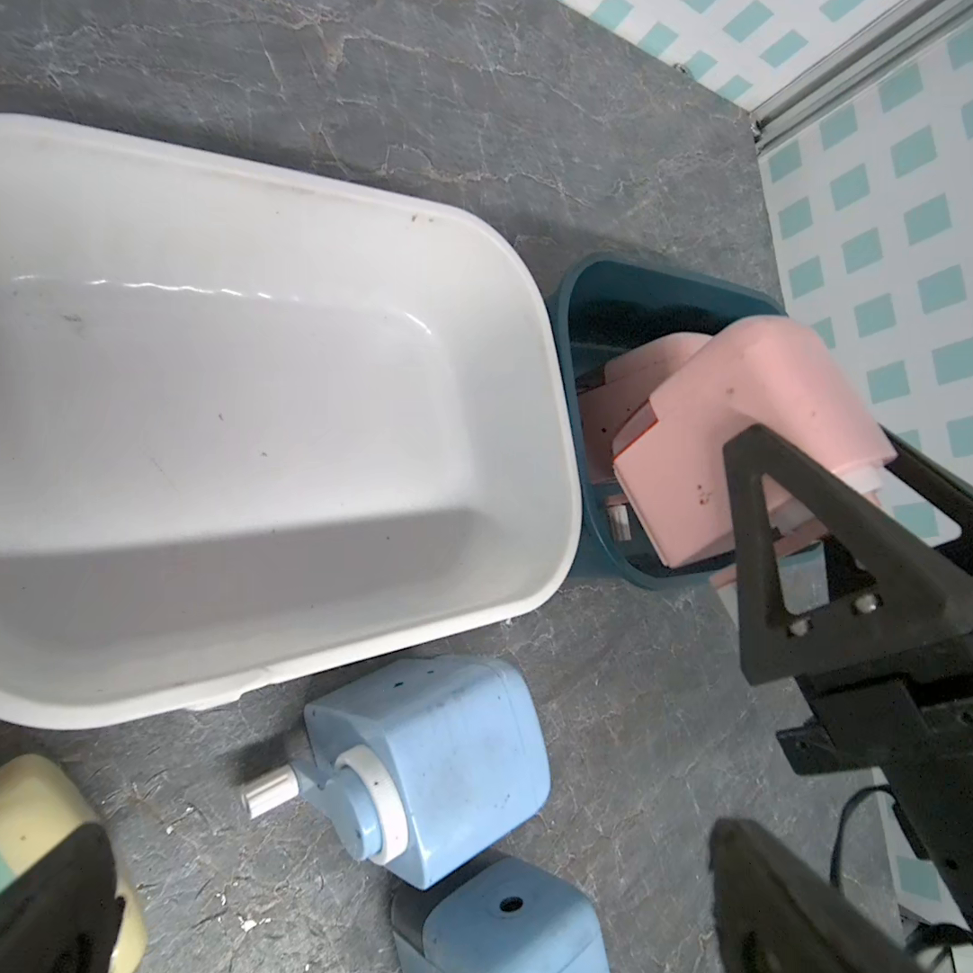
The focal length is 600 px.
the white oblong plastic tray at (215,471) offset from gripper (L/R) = left by 78 millimeters
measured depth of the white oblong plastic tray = 249 millimeters
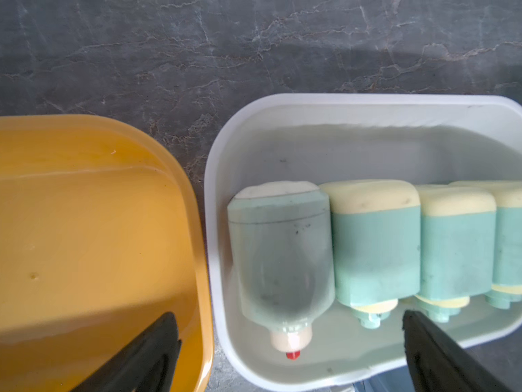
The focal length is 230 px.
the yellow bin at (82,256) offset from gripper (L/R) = left by 147 millimeters
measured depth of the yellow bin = 163 millimeters
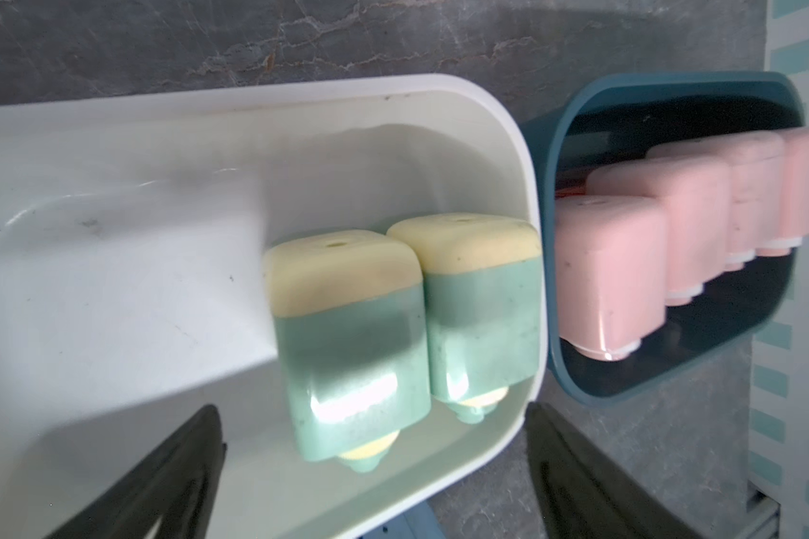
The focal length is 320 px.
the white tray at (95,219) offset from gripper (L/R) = left by 121 millimeters
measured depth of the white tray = 141 millimeters
